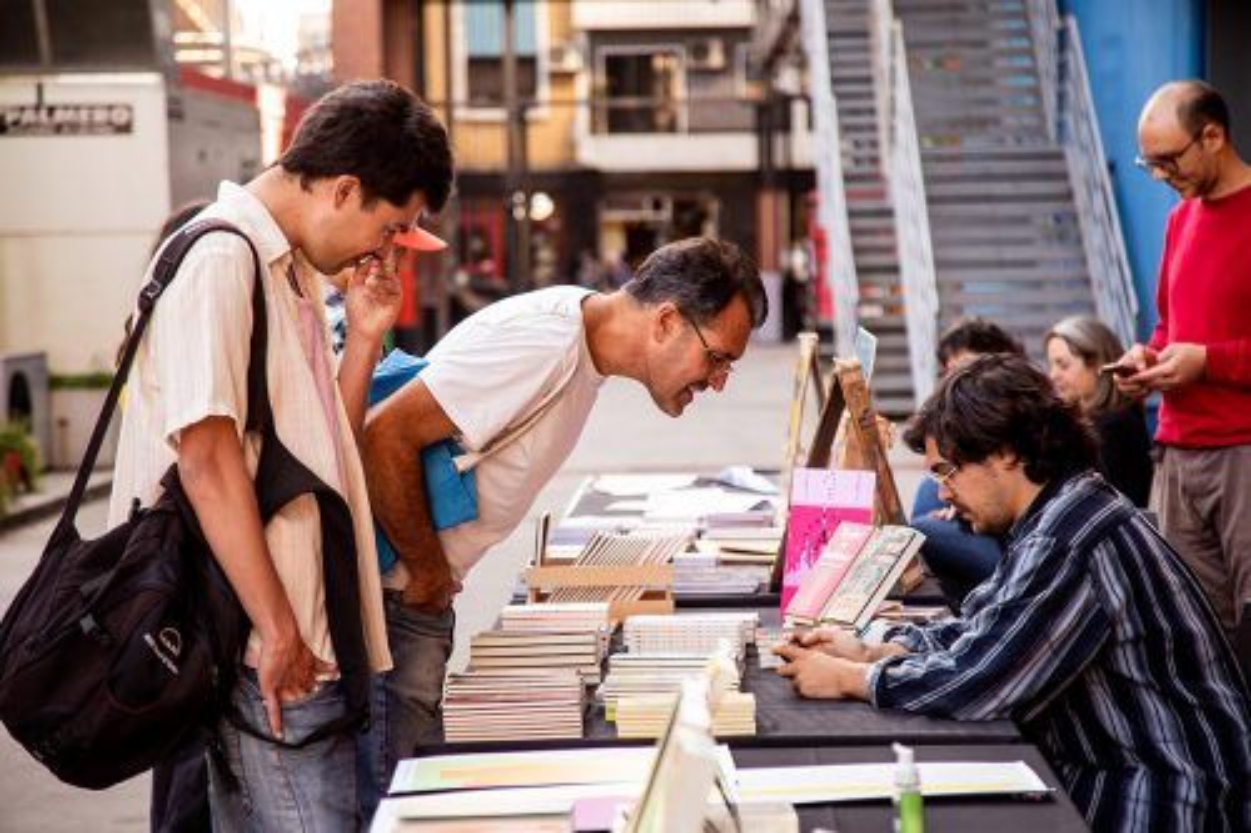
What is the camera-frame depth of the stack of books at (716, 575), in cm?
513.7
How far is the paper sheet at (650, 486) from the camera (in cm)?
738.1
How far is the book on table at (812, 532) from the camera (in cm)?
469.9
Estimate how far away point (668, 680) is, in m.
3.635
